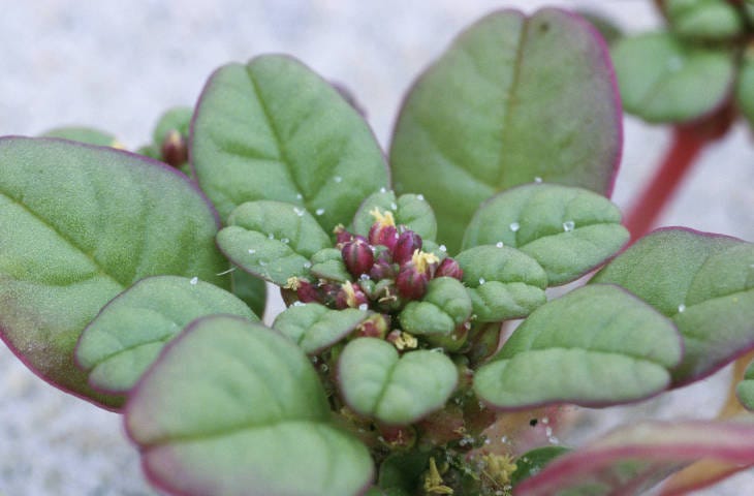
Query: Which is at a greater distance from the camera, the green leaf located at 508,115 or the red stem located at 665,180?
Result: red stem
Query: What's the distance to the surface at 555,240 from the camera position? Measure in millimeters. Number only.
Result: 60
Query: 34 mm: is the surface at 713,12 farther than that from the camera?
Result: Yes
